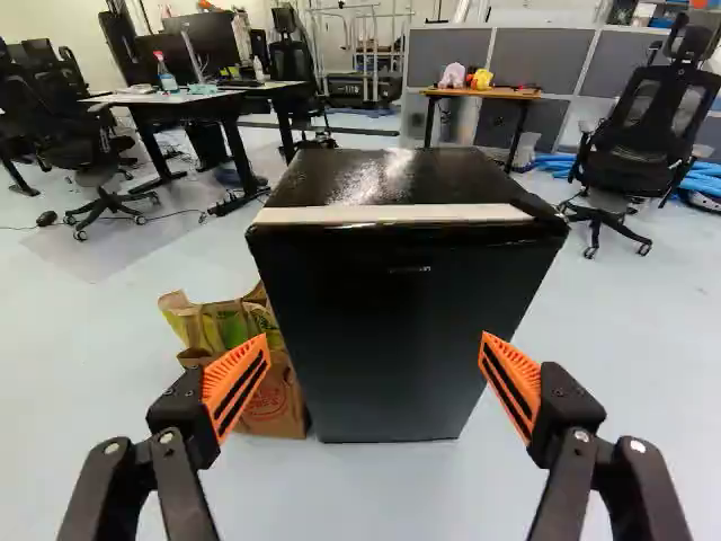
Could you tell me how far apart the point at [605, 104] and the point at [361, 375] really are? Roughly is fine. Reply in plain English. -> distance from the point at [605, 104] to the point at [361, 375] is roughly 11 feet
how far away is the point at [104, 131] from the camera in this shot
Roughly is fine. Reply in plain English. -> Relative to the camera, the point at [104, 131] sits at a depth of 5 feet.
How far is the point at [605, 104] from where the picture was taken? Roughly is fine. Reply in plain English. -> From where the picture was taken, the point at [605, 104] is about 8 feet away.
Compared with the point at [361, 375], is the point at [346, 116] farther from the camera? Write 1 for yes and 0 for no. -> 1
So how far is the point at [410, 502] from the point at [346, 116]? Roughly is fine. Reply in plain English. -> The direct distance between the point at [410, 502] and the point at [346, 116] works out to 18 feet.
